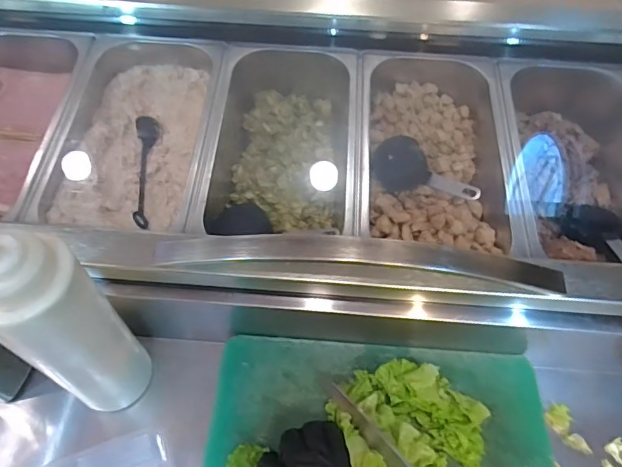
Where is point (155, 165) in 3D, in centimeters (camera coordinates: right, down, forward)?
(-18.5, -8.0, 54.3)

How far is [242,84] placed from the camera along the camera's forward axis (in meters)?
0.601

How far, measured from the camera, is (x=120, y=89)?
0.597 metres

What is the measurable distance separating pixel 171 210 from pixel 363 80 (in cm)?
29.1

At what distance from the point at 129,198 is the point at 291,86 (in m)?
0.272

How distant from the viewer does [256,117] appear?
2.029 feet

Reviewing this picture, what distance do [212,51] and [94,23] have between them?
7.01 inches

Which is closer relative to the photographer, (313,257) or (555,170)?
(313,257)

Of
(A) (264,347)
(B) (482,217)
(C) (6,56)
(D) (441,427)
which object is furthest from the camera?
(C) (6,56)

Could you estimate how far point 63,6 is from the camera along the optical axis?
65.7 cm

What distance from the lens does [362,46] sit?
596 millimetres

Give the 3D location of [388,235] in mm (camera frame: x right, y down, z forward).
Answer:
(88, 2, 522)

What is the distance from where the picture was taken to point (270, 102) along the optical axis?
62.7cm

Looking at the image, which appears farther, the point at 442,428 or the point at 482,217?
the point at 482,217

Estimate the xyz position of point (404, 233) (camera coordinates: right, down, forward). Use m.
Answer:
(0.106, 0.000, 0.519)

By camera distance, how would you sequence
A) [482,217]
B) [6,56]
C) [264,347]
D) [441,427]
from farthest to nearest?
1. [6,56]
2. [482,217]
3. [264,347]
4. [441,427]

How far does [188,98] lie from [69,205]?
0.206m

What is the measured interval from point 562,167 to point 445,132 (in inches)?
6.00

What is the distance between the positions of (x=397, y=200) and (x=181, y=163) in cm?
26.5

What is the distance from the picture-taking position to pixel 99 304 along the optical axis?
0.377 m

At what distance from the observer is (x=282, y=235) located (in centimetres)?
50.3

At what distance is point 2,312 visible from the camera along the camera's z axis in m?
0.293

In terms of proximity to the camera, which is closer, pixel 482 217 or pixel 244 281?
pixel 244 281
